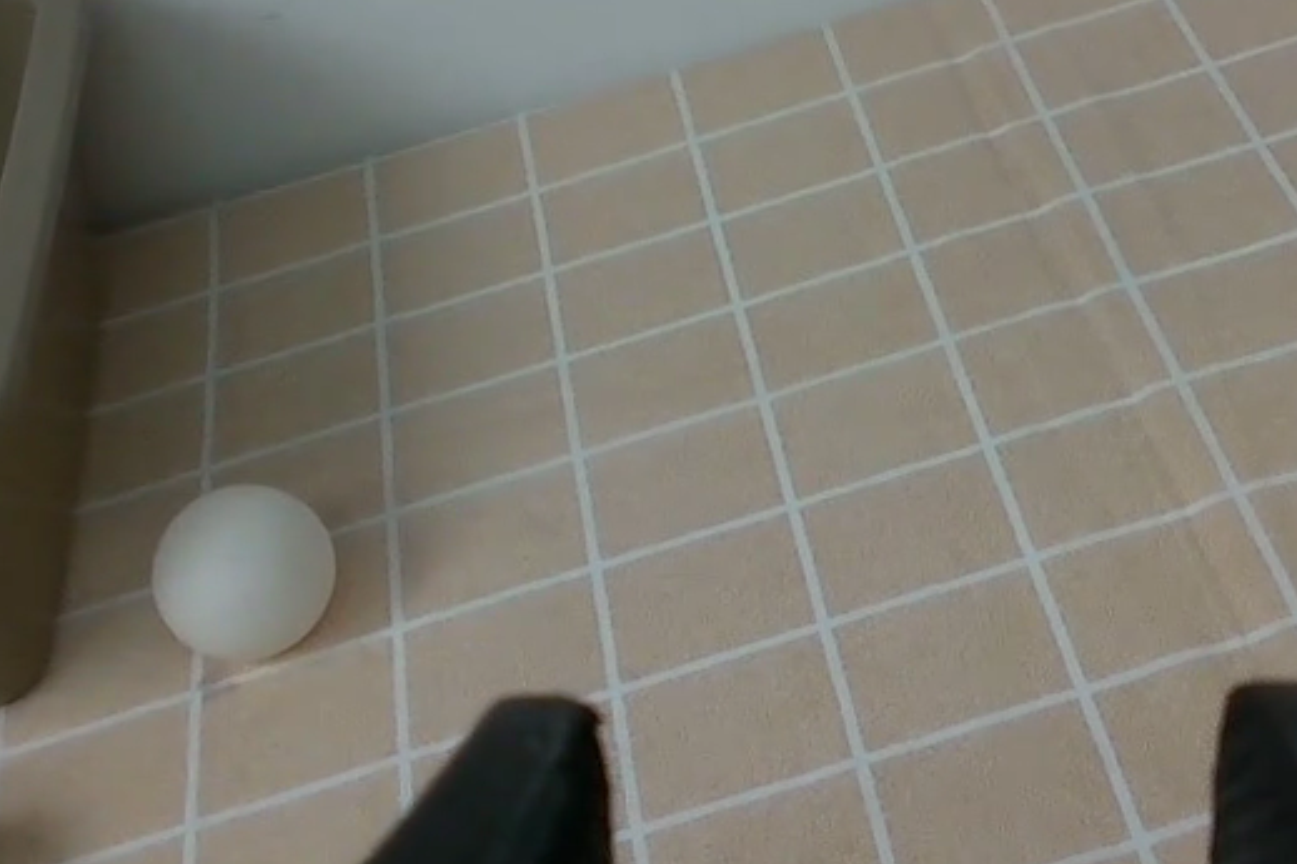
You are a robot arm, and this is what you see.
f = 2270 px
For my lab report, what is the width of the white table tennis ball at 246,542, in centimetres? Roughly 3.9 centimetres.
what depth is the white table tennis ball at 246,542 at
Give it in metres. It's about 0.511 metres away.
